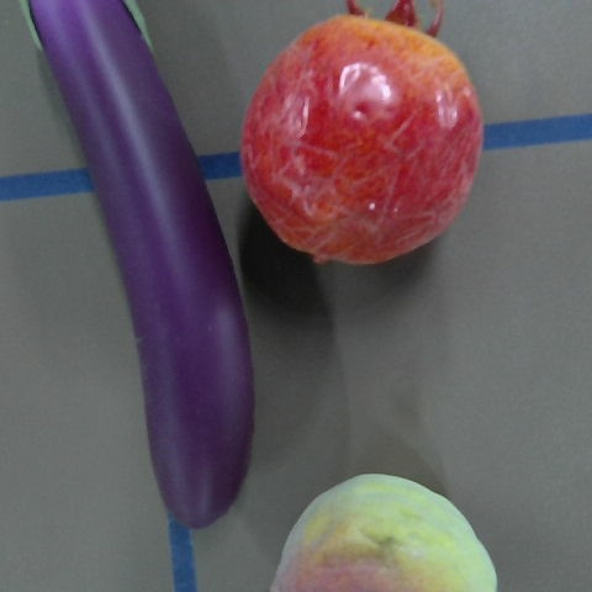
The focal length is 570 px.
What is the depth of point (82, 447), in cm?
24.6
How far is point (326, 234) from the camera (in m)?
0.173
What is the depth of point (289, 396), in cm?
23.7
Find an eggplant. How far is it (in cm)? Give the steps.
Location: (151, 188)
Endpoints: (118, 263), (222, 234)
Apparent span = sqrt((222 - 118)^2 + (263 - 234)^2) = 108 px
Physical span: about 4.0 cm
Depth = focal length * physical span / apparent span = 570 * 4.0 / 108 = 21.1 cm
